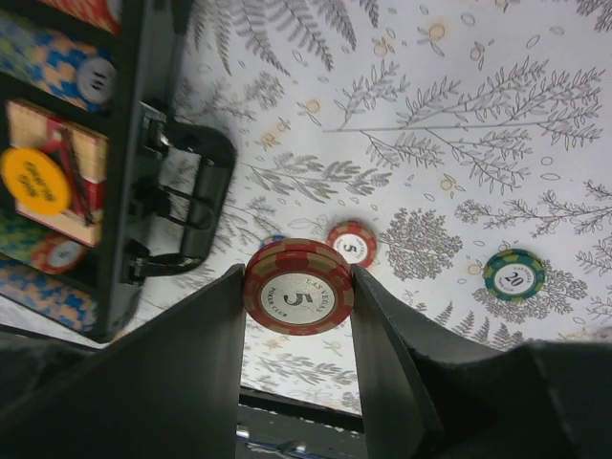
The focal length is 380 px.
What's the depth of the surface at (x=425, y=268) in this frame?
29.3 centimetres

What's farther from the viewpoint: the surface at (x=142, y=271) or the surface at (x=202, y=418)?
The surface at (x=142, y=271)

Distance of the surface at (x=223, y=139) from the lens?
26.9 centimetres

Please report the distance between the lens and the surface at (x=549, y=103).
22.4 centimetres

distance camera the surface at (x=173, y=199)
30.7 centimetres

